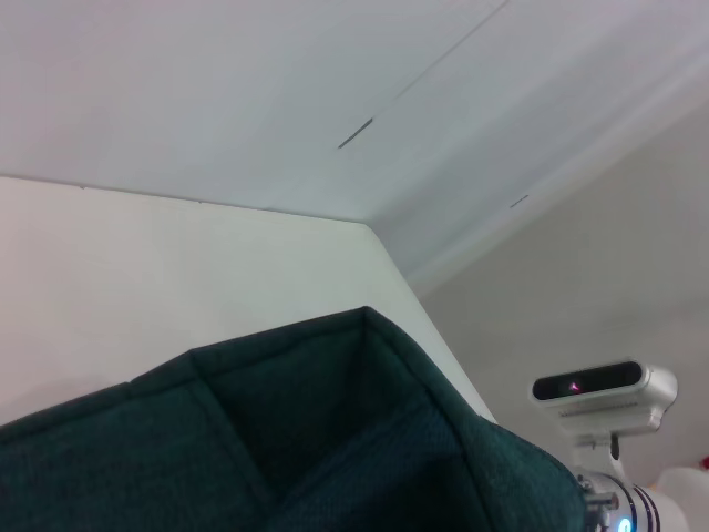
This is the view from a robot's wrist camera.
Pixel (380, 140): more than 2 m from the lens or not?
no
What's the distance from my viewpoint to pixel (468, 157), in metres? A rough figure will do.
0.87 m
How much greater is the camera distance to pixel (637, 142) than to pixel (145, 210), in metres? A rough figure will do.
0.81 m
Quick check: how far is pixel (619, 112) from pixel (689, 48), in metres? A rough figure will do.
0.14 m
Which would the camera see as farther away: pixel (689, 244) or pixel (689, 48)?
pixel (689, 244)
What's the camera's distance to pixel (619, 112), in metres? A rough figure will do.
1.07 m
